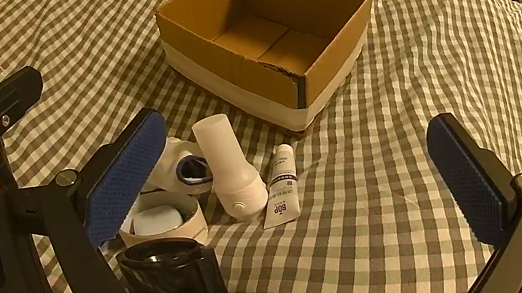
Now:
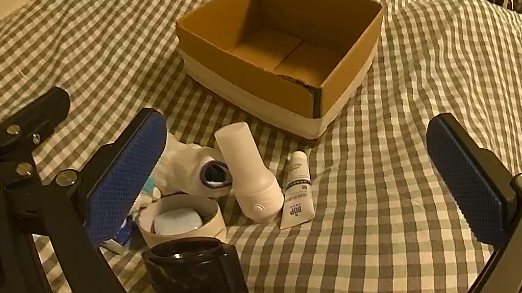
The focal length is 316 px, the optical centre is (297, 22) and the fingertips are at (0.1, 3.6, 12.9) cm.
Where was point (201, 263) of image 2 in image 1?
[177, 266]
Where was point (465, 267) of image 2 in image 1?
[464, 270]
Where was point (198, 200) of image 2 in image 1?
[177, 197]
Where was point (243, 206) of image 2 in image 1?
[225, 204]
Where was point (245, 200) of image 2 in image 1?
[226, 197]
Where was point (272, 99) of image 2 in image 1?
[255, 89]
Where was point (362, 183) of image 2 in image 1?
[351, 178]
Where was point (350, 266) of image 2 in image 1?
[338, 271]
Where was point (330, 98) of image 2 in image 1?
[317, 87]
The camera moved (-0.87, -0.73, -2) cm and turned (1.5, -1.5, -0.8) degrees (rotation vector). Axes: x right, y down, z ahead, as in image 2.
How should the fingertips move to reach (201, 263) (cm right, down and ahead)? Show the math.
Match in image 1: (177, 266)
Lens distortion: too large to triangulate
Depth ≈ 15.6 cm
Right of the camera ≈ -6.4 cm
Down from the camera ≈ 15.9 cm
Offset = (right, down, depth) - fingertips = (-6.4, 15.9, 15.6) - (0.1, 3.6, 12.9) = (-6.5, 12.3, 2.7) cm
Would the fingertips close on that exact spot? no
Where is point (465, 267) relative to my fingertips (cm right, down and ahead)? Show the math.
Match in image 1: (464, 270)
Lens distortion: significant, but it mostly cancels in the depth
Without the rotation = (464, 270) rotated by (-1.5, 1.5, 0.8) degrees = (475, 290)
Parallax in y = 290 - 267 = 23 px
Pixels from centre = 290 - 22 = 268 px
Depth = (focal length × move down - pixels from centre × move ahead) / parallax = (316 × (-0.73) - 268 × (-2)) / 23 = (-230.68 - (-536)) / 23 = 305.32 / 23 = 13.3 cm
Right of the camera ≈ 10.7 cm
Down from the camera ≈ 15.6 cm
Offset = (right, down, depth) - fingertips = (10.7, 15.6, 13.3) - (0.1, 3.6, 12.9) = (10.6, 12.0, 0.4) cm
Would the fingertips close on that exact spot? no
